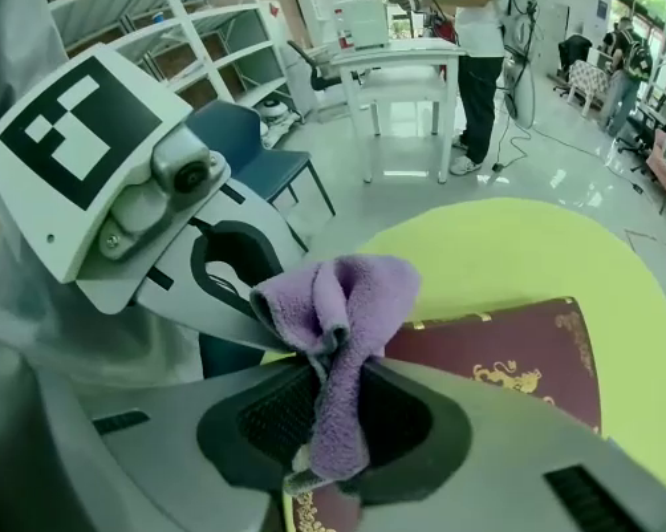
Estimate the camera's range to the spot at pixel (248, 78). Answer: 177.2 centimetres.
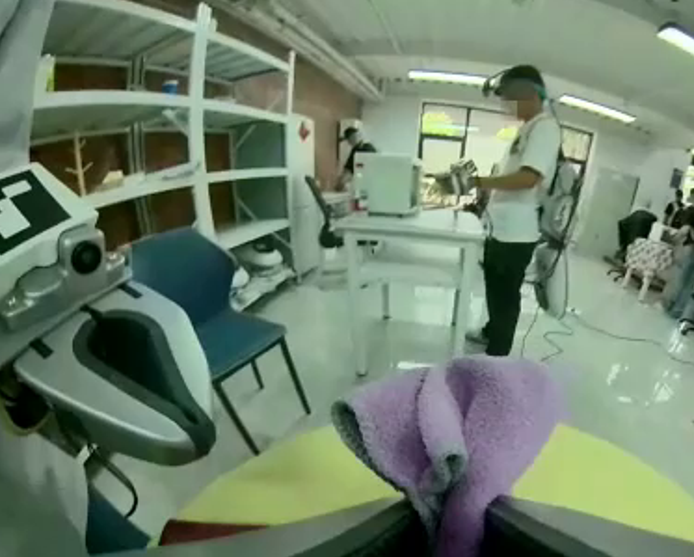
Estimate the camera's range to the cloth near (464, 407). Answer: 9.3 centimetres.
